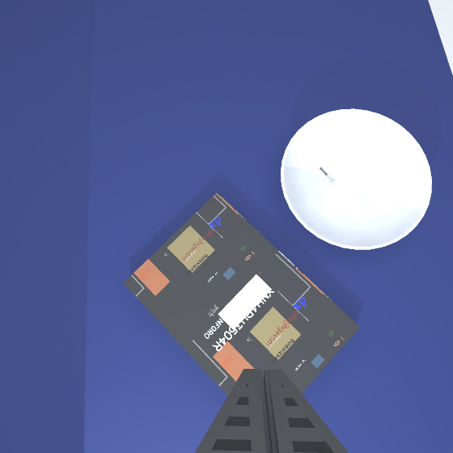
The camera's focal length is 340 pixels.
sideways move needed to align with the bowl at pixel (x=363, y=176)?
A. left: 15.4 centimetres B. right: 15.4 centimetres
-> B
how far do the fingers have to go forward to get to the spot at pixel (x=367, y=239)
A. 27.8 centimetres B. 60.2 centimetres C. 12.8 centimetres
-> A
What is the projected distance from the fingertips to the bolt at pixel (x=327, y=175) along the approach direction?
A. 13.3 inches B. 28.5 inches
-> A
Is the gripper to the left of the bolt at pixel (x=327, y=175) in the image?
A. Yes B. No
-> A
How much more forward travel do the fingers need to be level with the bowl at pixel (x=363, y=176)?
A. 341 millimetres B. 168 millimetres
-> A
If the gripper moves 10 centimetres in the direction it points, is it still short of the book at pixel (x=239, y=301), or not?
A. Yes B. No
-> A
